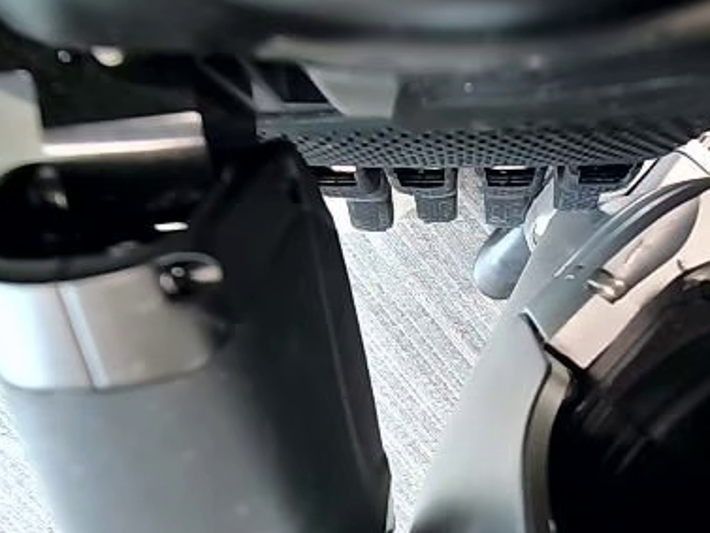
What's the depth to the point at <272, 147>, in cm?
About 6 centimetres.
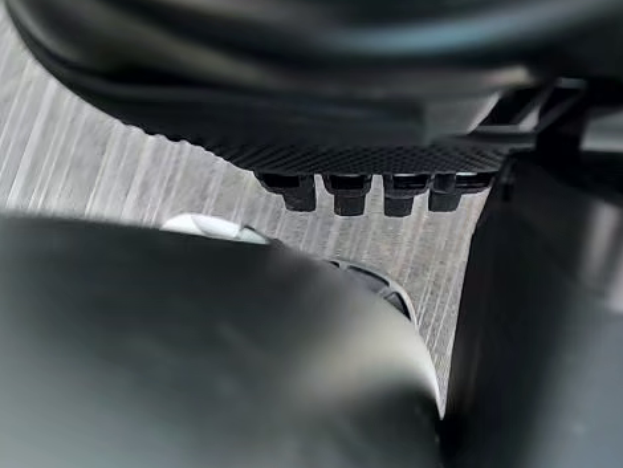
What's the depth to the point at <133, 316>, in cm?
About 6 centimetres.
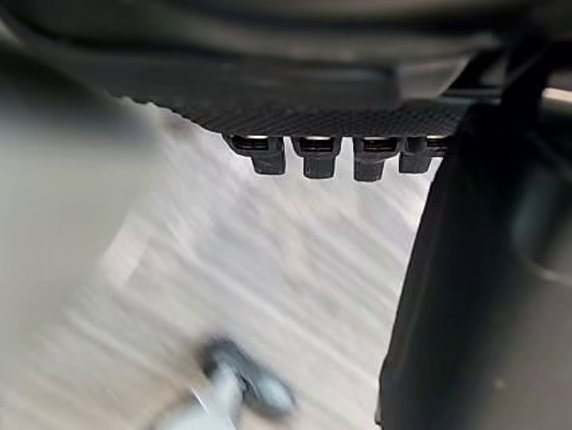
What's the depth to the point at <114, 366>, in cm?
About 65 centimetres.
